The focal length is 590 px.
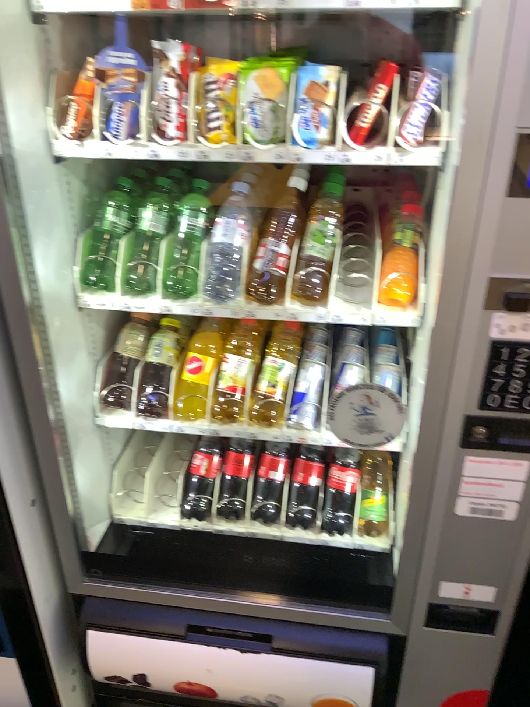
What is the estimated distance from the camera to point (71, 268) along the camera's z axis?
1.10m

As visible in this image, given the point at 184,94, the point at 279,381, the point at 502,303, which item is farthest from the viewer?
the point at 279,381

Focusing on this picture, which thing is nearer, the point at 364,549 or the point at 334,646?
the point at 334,646

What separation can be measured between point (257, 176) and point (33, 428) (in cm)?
76

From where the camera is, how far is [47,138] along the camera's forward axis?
98cm

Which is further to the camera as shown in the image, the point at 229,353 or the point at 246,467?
the point at 246,467

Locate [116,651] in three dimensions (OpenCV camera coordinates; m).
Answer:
(-0.30, 0.62, 1.20)

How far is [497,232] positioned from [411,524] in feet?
1.68

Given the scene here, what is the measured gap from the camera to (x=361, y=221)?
150cm

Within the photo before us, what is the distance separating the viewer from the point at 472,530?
39.8 inches

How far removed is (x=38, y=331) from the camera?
100 centimetres

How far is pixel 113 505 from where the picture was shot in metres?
1.34

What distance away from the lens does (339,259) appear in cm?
132

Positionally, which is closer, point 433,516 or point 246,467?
point 433,516

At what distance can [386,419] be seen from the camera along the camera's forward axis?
3.13 ft

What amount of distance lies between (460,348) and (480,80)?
13.9 inches

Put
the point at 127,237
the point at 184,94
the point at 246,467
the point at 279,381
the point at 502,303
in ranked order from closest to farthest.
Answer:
the point at 502,303
the point at 184,94
the point at 127,237
the point at 279,381
the point at 246,467

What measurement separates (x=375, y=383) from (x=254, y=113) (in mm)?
519

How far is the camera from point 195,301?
3.67 ft

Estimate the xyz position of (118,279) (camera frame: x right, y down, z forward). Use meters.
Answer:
(-0.28, -0.13, 1.14)

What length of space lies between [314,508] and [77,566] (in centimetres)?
53

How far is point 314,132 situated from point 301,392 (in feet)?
1.68

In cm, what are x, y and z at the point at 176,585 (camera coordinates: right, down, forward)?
(-18, 49, 120)
